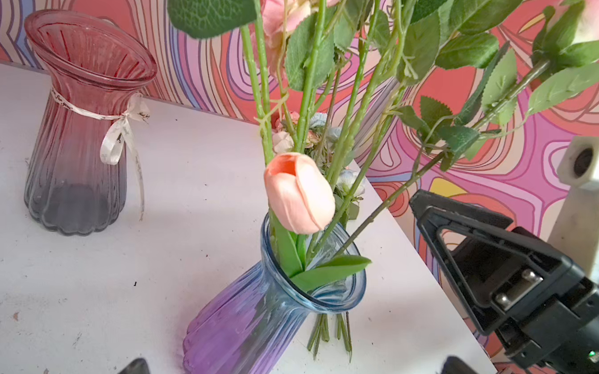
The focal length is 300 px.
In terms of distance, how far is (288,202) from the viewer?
161 mm

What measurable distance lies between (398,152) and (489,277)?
78.5cm

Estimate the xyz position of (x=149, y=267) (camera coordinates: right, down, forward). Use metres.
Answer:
(-0.198, 0.101, 0.388)

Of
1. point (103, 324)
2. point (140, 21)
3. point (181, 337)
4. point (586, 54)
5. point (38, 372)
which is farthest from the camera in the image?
point (140, 21)

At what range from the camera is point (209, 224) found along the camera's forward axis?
1.595ft

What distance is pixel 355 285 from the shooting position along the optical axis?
0.24 meters

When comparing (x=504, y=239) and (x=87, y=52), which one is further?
(x=87, y=52)

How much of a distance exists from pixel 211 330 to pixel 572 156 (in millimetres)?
330

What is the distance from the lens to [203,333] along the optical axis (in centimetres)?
30.2

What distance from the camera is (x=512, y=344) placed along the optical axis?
0.627ft

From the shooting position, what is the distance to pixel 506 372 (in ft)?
2.18

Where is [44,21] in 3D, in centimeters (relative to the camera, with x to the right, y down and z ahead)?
(-22.1, -13.3, 26.5)

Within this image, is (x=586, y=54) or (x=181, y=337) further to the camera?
(x=181, y=337)

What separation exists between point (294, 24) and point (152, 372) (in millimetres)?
345

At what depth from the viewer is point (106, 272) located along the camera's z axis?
14.02 inches

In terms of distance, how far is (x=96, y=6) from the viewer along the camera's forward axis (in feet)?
1.73

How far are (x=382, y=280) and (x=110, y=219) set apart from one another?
520mm

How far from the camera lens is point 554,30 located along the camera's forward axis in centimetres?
18.1

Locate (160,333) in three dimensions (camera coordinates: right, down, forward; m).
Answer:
(-0.164, 0.163, 0.343)

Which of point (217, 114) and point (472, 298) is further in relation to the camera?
point (217, 114)

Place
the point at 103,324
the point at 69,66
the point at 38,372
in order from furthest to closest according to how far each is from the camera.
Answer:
the point at 103,324 > the point at 38,372 > the point at 69,66

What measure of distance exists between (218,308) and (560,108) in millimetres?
785
